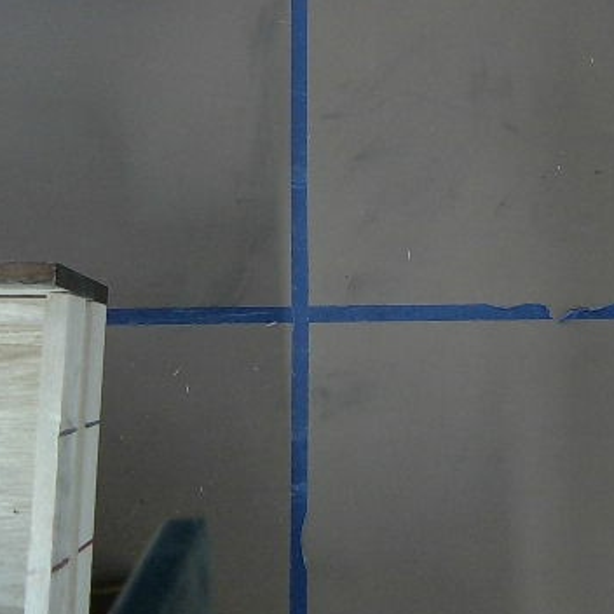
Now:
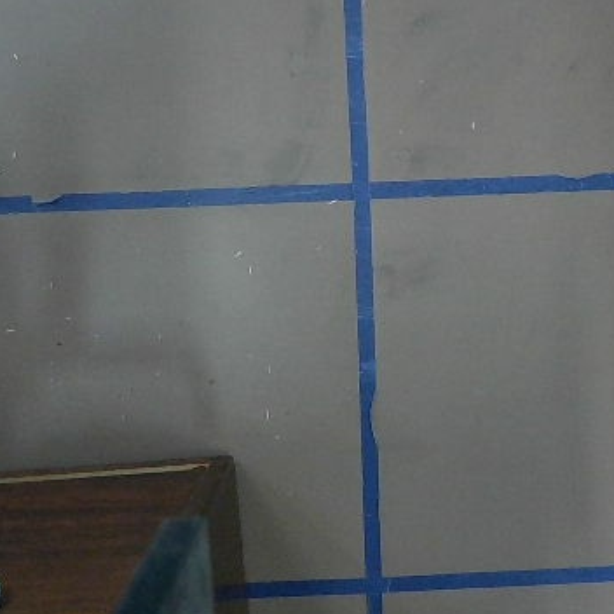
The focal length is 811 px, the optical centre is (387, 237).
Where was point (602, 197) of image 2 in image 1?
[529, 327]
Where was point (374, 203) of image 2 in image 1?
[312, 326]
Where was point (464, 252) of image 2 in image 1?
[398, 375]
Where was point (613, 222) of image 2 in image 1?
[538, 350]
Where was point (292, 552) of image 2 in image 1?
out of view
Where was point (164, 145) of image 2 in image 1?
[109, 264]
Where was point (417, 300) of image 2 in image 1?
[351, 422]
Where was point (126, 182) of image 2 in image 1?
hidden
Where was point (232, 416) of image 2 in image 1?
hidden
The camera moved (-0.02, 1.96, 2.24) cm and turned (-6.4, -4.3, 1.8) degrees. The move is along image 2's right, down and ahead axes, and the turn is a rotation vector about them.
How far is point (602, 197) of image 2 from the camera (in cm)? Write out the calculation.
Same point in image 1: (529, 327)
Lens distortion: small
Corrected for the turn = (529, 327) rotated by (6.4, 4.3, -1.8) degrees = (593, 231)
Disparity in y = 231 - 197 = 34 px
Pixels from centre = 231 - 237 = -6 px
Depth = (focal length * move down - pixels from centre * move ahead) / disparity = (811 * 1.96 - (-6) * 2.24) / 34 = (1589.56 - (-13.44)) / 34 = 1603 / 34 = 47.1 cm
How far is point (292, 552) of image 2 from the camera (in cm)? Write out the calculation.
Same point in image 1: out of view, so can't triangulate
Estimated depth ≈ 48.6 cm
